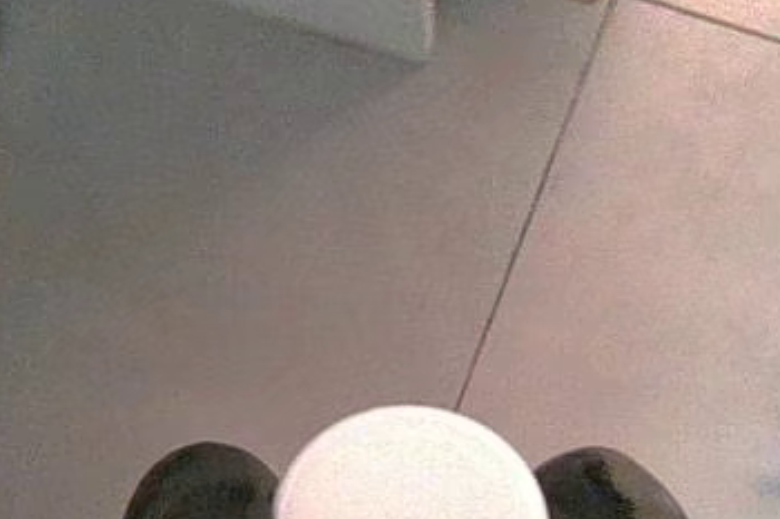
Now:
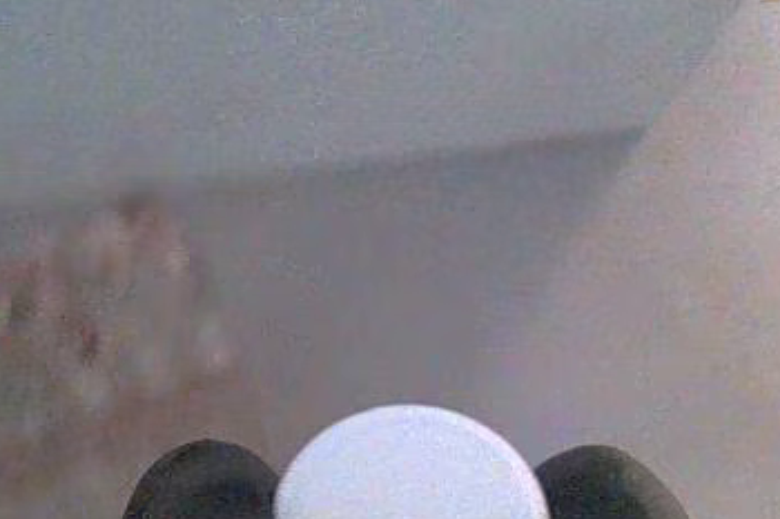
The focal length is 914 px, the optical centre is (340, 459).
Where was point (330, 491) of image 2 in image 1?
moved
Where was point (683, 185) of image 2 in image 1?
[433, 127]
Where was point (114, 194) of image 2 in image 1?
out of view
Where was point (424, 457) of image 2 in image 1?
moved
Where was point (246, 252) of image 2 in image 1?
[45, 22]
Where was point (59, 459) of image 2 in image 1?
out of view
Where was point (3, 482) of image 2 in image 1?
out of view
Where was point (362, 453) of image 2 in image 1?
moved
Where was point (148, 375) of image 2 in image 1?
out of view
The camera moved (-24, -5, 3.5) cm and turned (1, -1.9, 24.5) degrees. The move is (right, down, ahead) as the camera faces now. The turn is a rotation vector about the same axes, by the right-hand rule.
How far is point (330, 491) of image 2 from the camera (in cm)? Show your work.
In image 1: it moved, so can't triangulate
Depth by eye ≈ 8.8 cm
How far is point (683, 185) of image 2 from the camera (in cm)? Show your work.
In image 1: (433, 127)
Lens distortion: small
Without the rotation = (433, 127) rotated by (-1, 1.9, -24.5) degrees = (320, 129)
Disparity in x = 320 - 683 = -363 px
Pixels from centre = 320 - 340 = -20 px
Depth = (focal length * move right - pixels from centre * move ahead) / disparity = (914 * (-24) - (-20) * 3.5) / (-363) = (-21936 - (-70)) / (-363) = -21866 / (-363) = 60.2 cm
